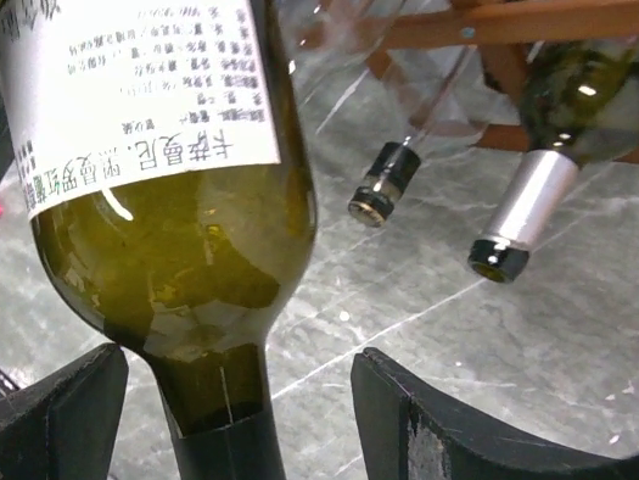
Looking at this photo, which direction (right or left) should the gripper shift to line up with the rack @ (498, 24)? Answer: right
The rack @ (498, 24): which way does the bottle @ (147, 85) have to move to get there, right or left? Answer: right
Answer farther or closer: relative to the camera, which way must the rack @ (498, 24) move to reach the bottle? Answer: closer
